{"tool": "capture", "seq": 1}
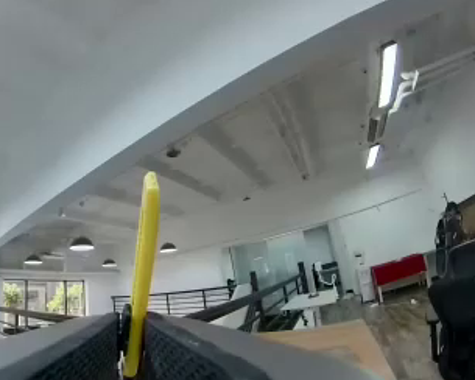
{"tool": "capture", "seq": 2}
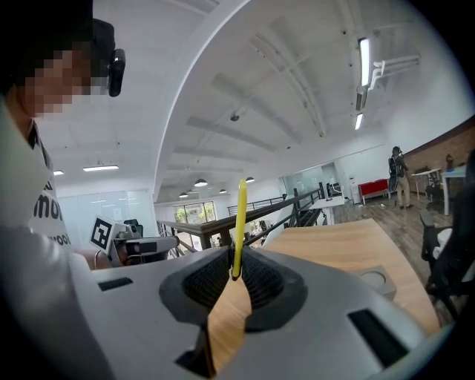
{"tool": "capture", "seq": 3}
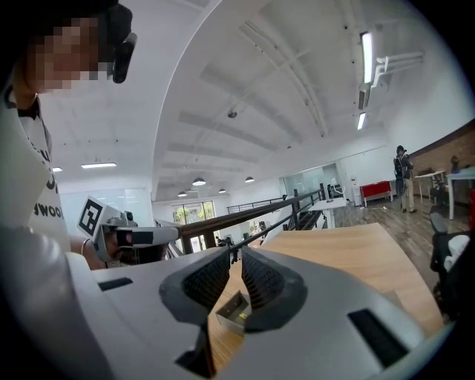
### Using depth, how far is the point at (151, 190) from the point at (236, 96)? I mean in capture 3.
The distance is about 4.28 metres.

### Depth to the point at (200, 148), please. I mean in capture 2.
4.56 metres, roughly.

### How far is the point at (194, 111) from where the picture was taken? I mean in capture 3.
2.58 metres or so.

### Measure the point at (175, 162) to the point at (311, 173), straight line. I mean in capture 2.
The distance is about 7.49 metres.

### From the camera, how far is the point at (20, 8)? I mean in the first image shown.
I'd say 1.25 metres.

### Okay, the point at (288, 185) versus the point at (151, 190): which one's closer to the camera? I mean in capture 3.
The nearer one is the point at (151, 190).

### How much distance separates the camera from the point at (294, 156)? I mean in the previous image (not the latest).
I'd estimate 5.58 metres.

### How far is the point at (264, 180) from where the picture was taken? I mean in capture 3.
The depth is 6.96 metres.

